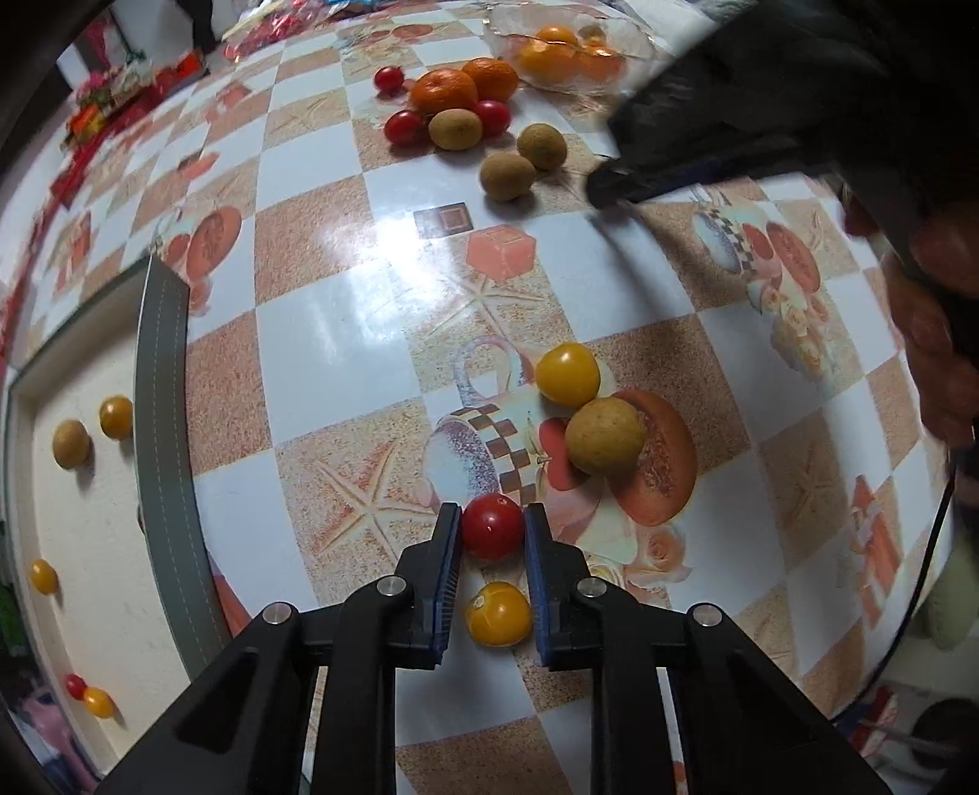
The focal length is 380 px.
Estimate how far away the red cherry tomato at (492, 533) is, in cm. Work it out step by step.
Real span ≈ 2.1 cm
Opposite edges: (492, 493), (492, 559)
Span in pixels = 559 - 493 = 66 px
Depth = focal length × real span / span in pixels = 380 × 2.1 / 66 = 12.1 cm
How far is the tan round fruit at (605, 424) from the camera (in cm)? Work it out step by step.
Real span ≈ 2.5 cm
Opposite edges: (605, 397), (605, 474)
Span in pixels = 474 - 397 = 77 px
Depth = focal length × real span / span in pixels = 380 × 2.5 / 77 = 12.3 cm
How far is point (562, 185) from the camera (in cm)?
16.2
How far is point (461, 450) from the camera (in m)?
0.132
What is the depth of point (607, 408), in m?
0.116
